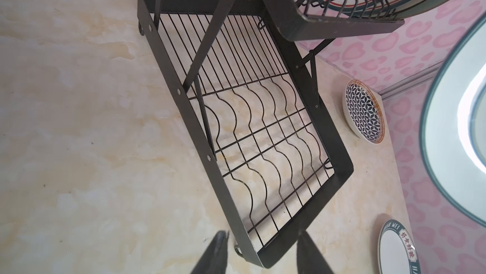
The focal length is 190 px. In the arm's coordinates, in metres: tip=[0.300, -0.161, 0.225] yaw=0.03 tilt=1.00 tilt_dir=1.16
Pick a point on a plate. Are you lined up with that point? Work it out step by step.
Plate: at (479, 112)
Spot straight below the gripper: (176, 226)
Gap right in the picture ~ 0.143 m
Gap up in the picture ~ 0.076 m
Picture right, in the arm's axes = (cos(yaw), sin(yaw)) = (cos(0.03), sin(0.03)) = (1.000, 0.030)
Picture up, in the arm's axes = (-sin(yaw), cos(yaw)) = (-0.030, 1.000)
Move = gap right * picture right + gap up * picture up = 0.143 * (1.000, 0.030) + 0.076 * (-0.030, 1.000) = (0.141, 0.080) m
Goal = tip + move = (0.300, -0.161) + (0.141, 0.080) = (0.441, -0.081) m
Distance to move = sqrt(0.141**2 + 0.080**2) = 0.162 m
Lined up (within 0.02 m)? 0.162 >= 0.02, so no
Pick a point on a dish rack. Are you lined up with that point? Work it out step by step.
Dish rack: at (241, 82)
Spot straight below the gripper: (176, 226)
Gap right in the picture ~ 0.077 m
Gap up in the picture ~ 0.244 m
Picture right, in the arm's axes = (cos(yaw), sin(yaw)) = (cos(0.03), sin(0.03)) = (1.000, 0.030)
Picture up, in the arm's axes = (-sin(yaw), cos(yaw)) = (-0.030, 1.000)
Move = gap right * picture right + gap up * picture up = 0.077 * (1.000, 0.030) + 0.244 * (-0.030, 1.000) = (0.070, 0.246) m
Goal = tip + move = (0.300, -0.161) + (0.070, 0.246) = (0.370, 0.085) m
Distance to move = sqrt(0.070**2 + 0.246**2) = 0.256 m
Lined up (within 0.02 m)? 0.256 >= 0.02, so no
